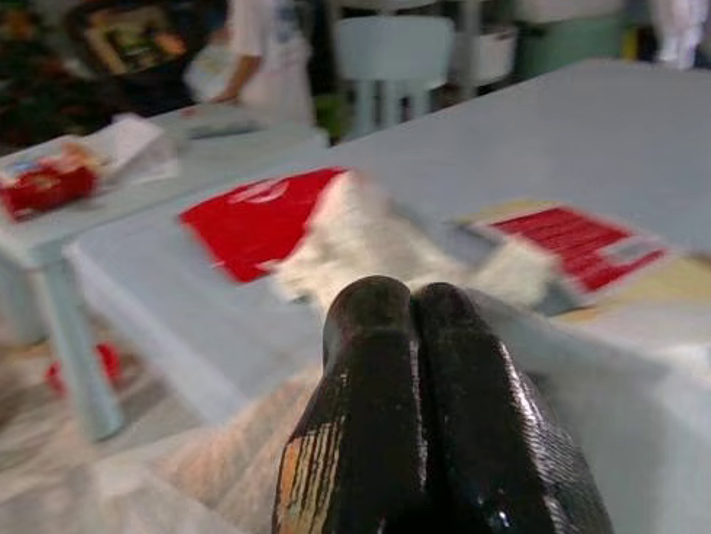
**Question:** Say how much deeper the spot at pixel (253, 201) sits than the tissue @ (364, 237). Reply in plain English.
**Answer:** Measured from the camera, the spot at pixel (253, 201) sits behind the tissue @ (364, 237) by 5.3 cm.

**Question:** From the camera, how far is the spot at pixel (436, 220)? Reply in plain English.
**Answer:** The camera sees the spot at pixel (436, 220) at a depth of 42.0 cm.

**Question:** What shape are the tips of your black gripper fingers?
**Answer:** The tips of my black gripper fingers are rounded.

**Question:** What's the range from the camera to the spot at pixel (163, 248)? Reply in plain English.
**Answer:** From the lens, the spot at pixel (163, 248) is about 40.1 cm away.

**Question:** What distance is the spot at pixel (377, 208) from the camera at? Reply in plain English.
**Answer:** The camera depth at the spot at pixel (377, 208) is 37.5 cm.

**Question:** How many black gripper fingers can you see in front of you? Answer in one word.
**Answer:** Two

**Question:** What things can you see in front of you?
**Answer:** I can see pale tables, a light-coloured chair, flat red items, crumpled whitish material, a person in a white top and my black gripper fingers.

